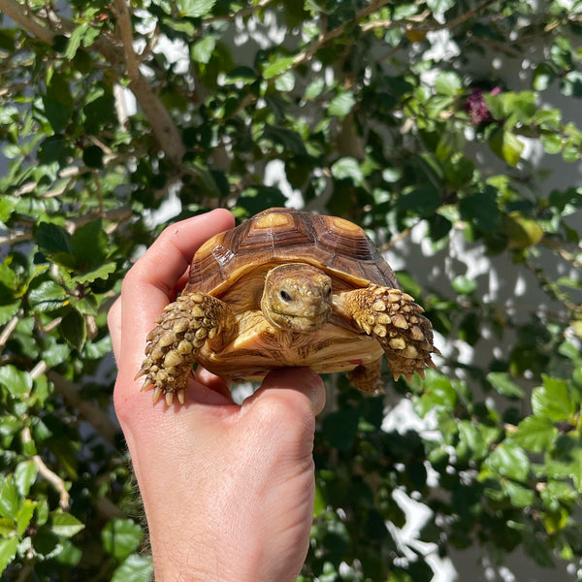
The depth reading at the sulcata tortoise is 24.6 centimetres.
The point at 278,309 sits 25.1 centimetres from the camera.
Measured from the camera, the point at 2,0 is 27.1 centimetres away.
